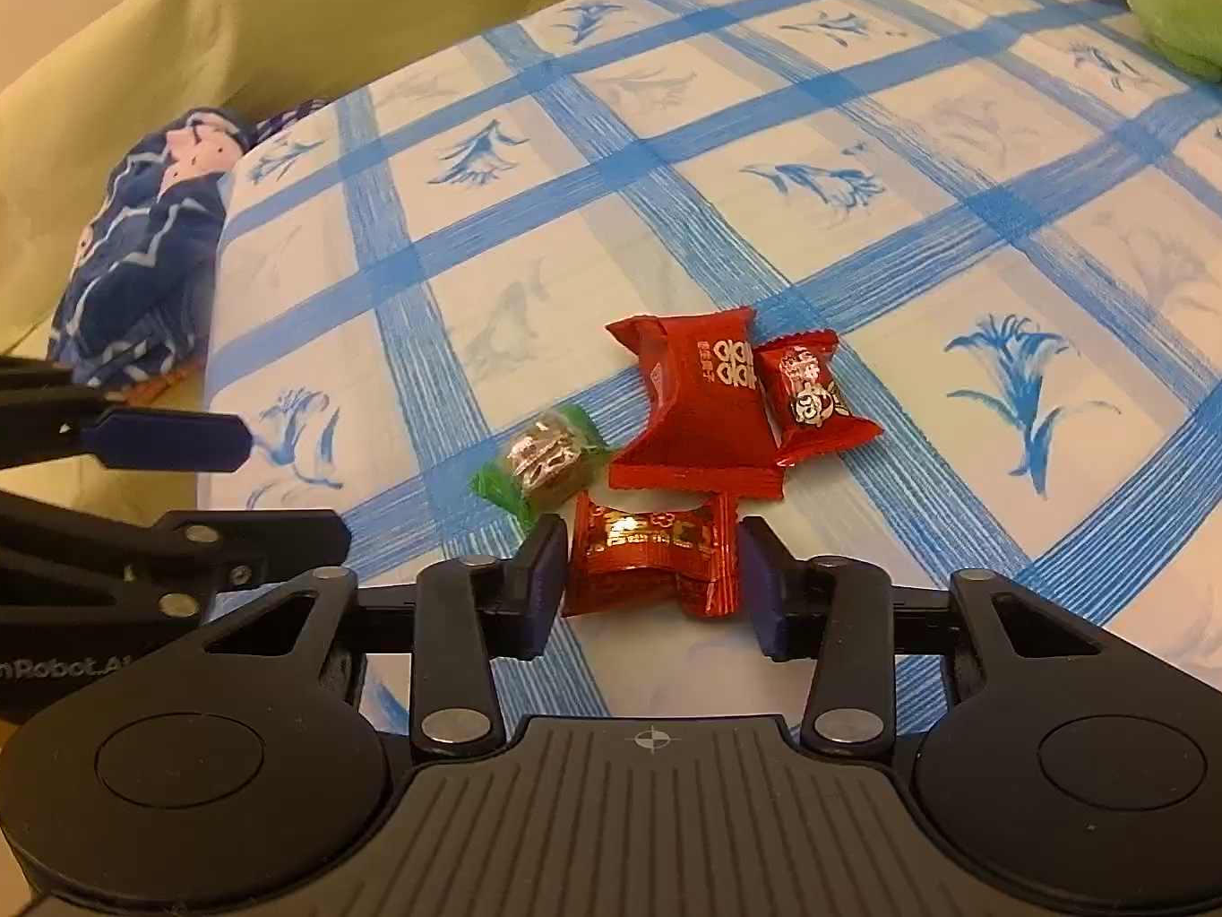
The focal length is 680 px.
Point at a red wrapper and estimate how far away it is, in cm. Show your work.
Position in the image: (795, 364)
Edge pixels: (796, 334), (831, 451)
Apparent size = √((831 − 796)² + (451 − 334)²) = 122 px
Physical size ≈ 3.5 cm
Depth = focal length × physical size ÷ apparent size = 680 × 3.5 ÷ 122 = 19.5 cm
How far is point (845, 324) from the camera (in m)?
0.21
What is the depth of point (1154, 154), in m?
0.24
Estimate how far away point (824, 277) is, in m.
0.23
